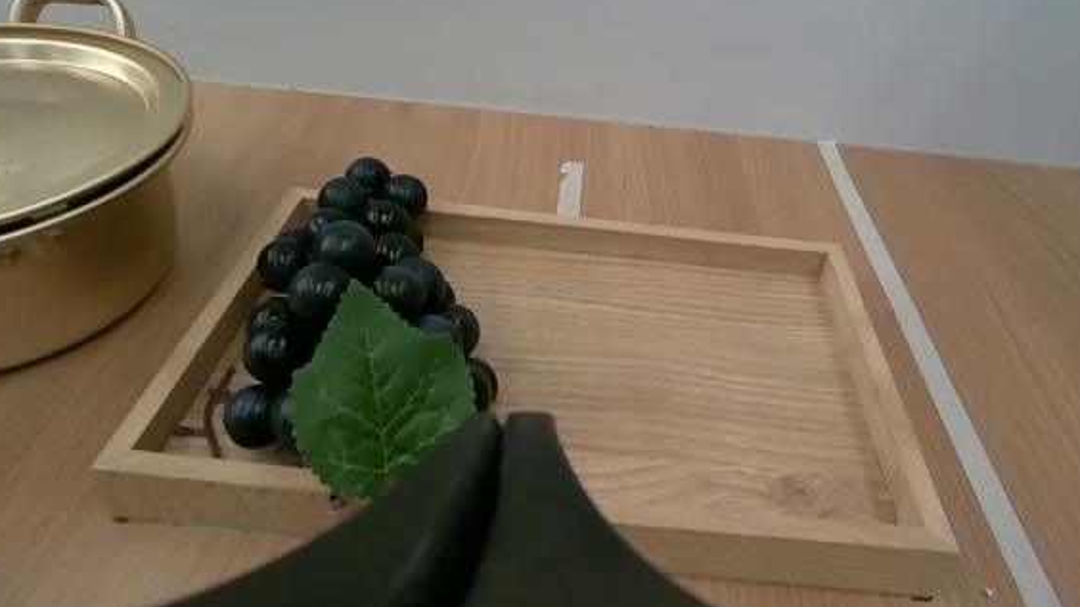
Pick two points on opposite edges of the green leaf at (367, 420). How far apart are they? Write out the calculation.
Physical size ≈ 5.0 cm
Edges: (329, 484), (422, 332)
Apparent size = √((422 − 329)² + (484 − 332)²) = 178 px
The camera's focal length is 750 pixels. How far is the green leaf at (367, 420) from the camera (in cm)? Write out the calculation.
Depth = focal length × physical size ÷ apparent size = 750 × 5.0 ÷ 178 = 21.1 cm
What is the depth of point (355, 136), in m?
0.44
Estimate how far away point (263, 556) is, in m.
0.23
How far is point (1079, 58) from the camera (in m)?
0.45
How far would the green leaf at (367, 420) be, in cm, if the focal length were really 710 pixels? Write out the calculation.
Depth = focal length × physical size ÷ apparent size = 710 × 5.0 ÷ 178 = 19.9 cm
